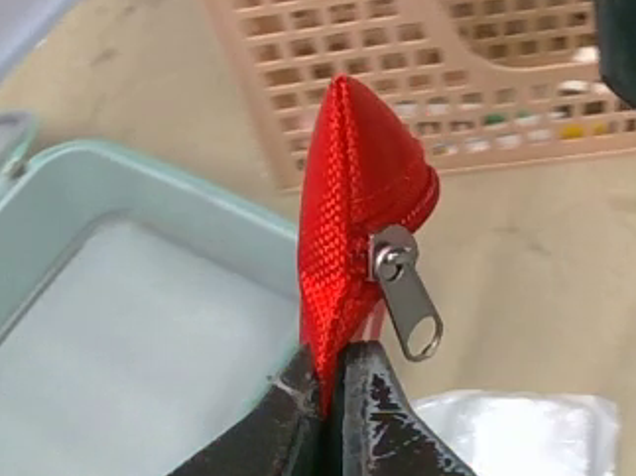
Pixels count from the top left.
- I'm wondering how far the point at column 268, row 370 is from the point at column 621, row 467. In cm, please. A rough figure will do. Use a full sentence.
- The segment joining the point at column 621, row 467 and the point at column 268, row 370 has a length of 21 centimetres.
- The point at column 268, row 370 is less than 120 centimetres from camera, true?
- Yes.
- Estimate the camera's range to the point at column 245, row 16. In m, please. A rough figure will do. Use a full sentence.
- The point at column 245, row 16 appears at a camera distance of 0.45 metres.
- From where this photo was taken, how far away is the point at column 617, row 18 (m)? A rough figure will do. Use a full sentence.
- Measured from the camera, the point at column 617, row 18 is 0.17 metres away.
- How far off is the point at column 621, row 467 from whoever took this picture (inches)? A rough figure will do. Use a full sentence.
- Seen from the camera, the point at column 621, row 467 lies at a depth of 17 inches.
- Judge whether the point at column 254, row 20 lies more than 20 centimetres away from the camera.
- Yes.
